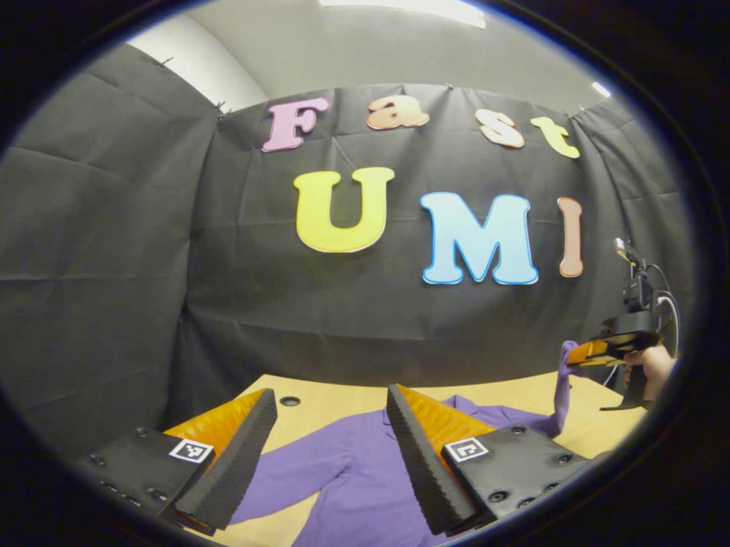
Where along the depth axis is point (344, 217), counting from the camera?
~80.5 cm.
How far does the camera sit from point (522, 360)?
~69.3 cm.
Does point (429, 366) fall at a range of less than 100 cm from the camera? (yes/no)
Yes.
